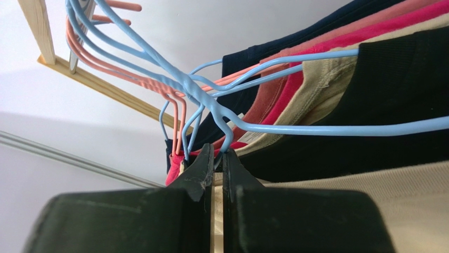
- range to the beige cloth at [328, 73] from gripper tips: 9cm
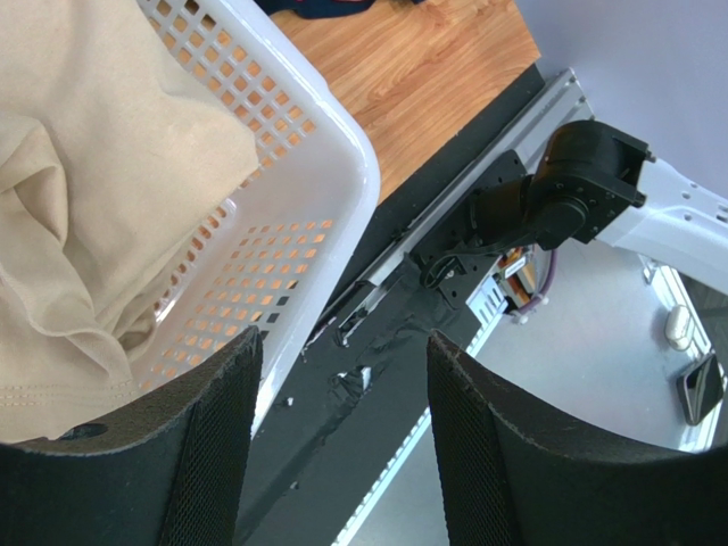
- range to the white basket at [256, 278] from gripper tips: 14cm
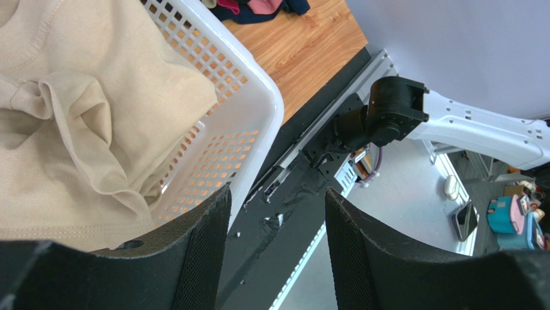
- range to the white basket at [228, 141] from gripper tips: 17cm
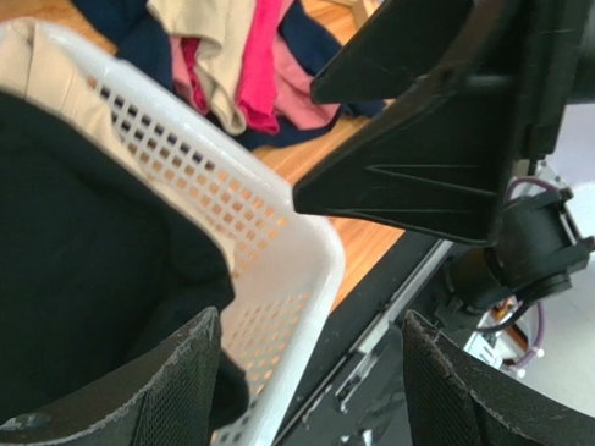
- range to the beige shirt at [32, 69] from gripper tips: 26cm
